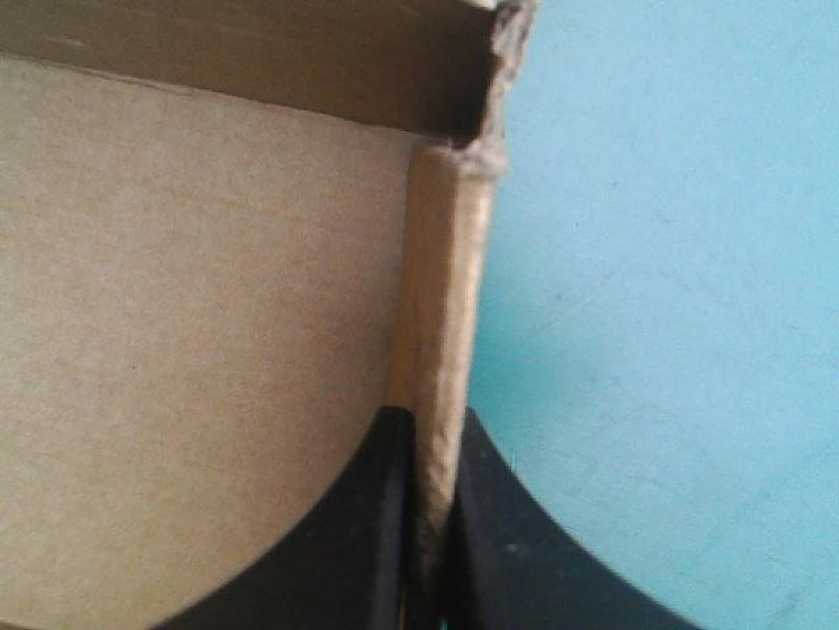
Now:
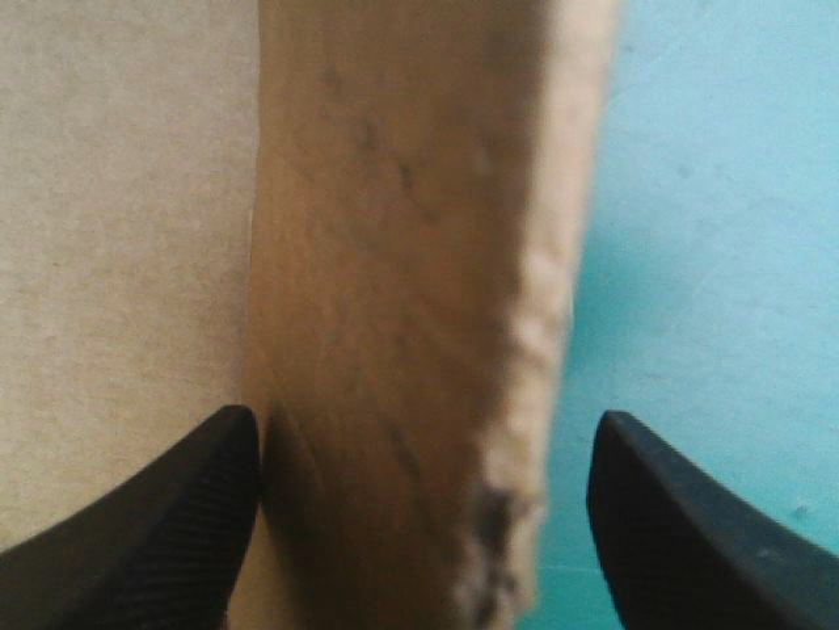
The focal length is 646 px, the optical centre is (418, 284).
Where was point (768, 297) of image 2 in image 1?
[650, 453]
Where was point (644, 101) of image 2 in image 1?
[569, 310]
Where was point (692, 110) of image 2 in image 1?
[600, 319]
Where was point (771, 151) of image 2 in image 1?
[651, 352]
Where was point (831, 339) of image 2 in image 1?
[694, 488]
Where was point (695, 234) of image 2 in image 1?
[601, 402]
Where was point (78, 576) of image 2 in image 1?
on the gripper
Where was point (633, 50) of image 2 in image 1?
[563, 277]
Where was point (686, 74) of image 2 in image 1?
[596, 296]
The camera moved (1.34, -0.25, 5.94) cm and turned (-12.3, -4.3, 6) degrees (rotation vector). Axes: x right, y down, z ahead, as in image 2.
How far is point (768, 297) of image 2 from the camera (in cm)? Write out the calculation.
Match in image 1: (650, 453)
Lens distortion: small
With the camera's turn undone = (650, 453) rotated by (12.3, 4.3, -6) degrees = (708, 286)
Disparity in x = 708 - 768 = -60 px
Pixels from centre = 708 - 418 = 290 px
Depth = (focal length · move right - pixels from centre · move ahead) / disparity = (646 · 1.34 - 290 · 5.94) / (-60) = (865.64 - 1722.6) / (-60) = -856.96 / (-60) = 14.3 cm
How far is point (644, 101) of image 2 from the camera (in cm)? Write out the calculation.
Match in image 1: (569, 310)
Lens distortion: small
With the camera's turn undone = (569, 310) rotated by (12.3, 4.3, -6) degrees = (619, 150)
Disparity in y = 150 - 101 = 49 px
Pixels from centre = 150 - 284 = -134 px
Depth = (focal length · move down - pixels from centre · move ahead) / disparity = (646 · (-0.25) - (-134) · 5.94) / 49 = (-161.5 - (-795.96)) / 49 = 634.46 / 49 = 12.9 cm
